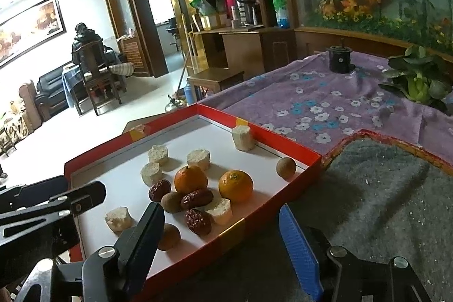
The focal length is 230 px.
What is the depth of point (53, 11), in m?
3.081
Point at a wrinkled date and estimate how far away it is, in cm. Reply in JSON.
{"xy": [201, 197], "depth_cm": 21.0}
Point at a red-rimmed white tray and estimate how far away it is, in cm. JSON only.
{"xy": [197, 126], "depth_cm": 38.3}
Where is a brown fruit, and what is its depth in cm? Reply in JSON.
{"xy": [197, 219], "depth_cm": 19.6}
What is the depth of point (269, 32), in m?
1.396
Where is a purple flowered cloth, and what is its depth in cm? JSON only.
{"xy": [312, 105], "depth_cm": 38.8}
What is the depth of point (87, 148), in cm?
205.6
